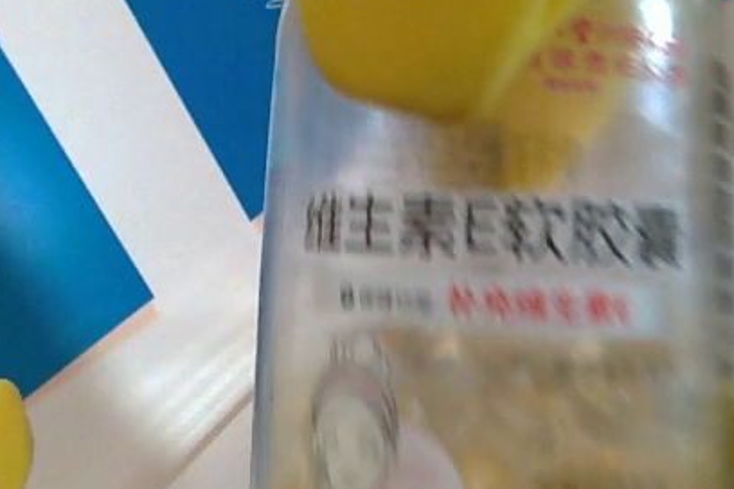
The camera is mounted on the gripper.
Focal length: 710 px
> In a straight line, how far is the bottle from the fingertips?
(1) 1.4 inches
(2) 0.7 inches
1
